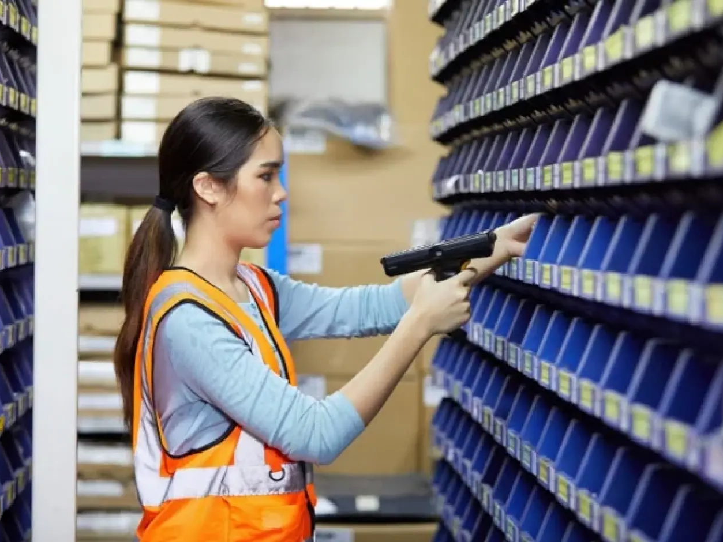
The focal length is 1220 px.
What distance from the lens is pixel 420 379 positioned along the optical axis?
18.2ft

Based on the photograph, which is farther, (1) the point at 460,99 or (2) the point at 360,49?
(2) the point at 360,49

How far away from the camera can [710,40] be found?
1.96 meters

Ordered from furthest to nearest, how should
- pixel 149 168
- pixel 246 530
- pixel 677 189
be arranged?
1. pixel 149 168
2. pixel 246 530
3. pixel 677 189

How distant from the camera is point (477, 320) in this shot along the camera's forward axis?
348 centimetres

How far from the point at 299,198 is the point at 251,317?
2.91m

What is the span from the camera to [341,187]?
5.62 m

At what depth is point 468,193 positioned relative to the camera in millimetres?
3760

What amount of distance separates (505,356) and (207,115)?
0.97m

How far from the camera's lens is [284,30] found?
5.96m

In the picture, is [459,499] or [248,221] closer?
[248,221]

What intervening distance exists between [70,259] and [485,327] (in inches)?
44.7

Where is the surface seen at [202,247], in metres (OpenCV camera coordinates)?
(-0.36, -0.05, 2.75)

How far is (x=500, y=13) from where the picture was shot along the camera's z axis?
3.14 meters

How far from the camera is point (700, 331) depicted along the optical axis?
6.52ft

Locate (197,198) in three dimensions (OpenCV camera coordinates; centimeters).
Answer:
(-37, -16, 277)

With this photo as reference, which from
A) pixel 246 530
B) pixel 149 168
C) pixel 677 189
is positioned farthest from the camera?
pixel 149 168

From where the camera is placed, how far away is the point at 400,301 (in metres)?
3.07

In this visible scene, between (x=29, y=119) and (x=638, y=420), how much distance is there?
270 cm

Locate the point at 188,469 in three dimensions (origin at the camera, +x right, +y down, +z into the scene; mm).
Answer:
(-368, 421, 2593)

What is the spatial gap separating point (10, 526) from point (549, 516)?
1.92 m

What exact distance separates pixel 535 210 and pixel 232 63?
8.09 feet

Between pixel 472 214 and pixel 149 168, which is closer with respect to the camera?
pixel 472 214
